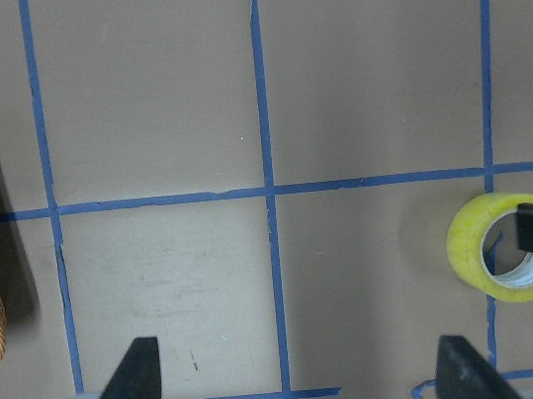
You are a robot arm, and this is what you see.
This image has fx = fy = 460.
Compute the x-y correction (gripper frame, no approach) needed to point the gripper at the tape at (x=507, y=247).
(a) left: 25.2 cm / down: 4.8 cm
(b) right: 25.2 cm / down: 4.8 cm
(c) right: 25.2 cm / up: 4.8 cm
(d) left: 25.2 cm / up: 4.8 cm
b
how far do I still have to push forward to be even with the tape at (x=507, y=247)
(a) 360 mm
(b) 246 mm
a
